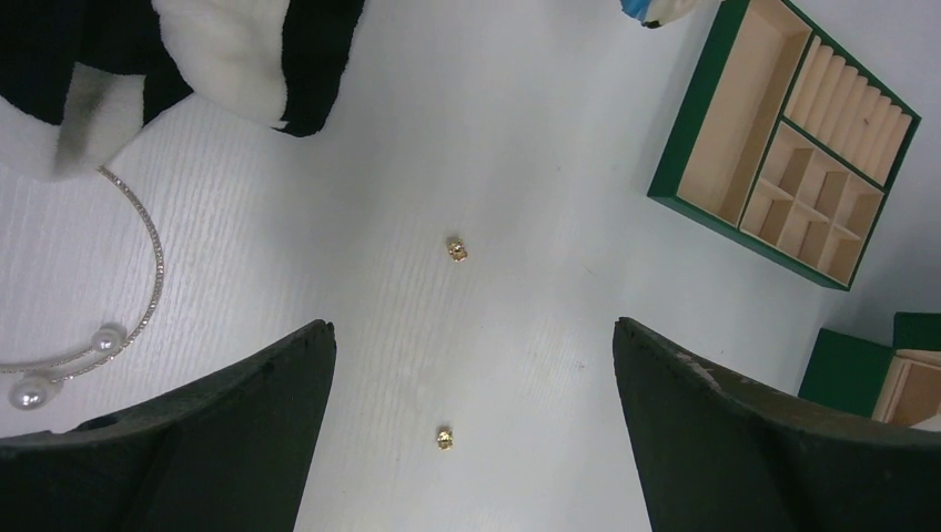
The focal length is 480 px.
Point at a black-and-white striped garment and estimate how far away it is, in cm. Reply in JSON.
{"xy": [105, 60], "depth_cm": 19.0}
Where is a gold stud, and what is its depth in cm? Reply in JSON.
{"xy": [445, 437], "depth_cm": 30.4}
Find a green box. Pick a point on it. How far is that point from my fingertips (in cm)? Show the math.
Where the fingertips would meet: pixel (471, 327), depth ≈ 14.9 cm
Green box: pixel (792, 133), depth ≈ 34.6 cm
Ahead = object depth - fingertip depth = 34.6 - 14.9 = 19.7 cm
Right of the fingertips ≈ 23.1 cm
Down from the fingertips ≈ -11.6 cm
Distance = √(ahead² + right² + down²) = √(19.7² + 23.1² + (-11.6)²) = 32.5 cm
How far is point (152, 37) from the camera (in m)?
0.19
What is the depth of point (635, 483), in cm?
37.5
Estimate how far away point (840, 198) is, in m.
0.38
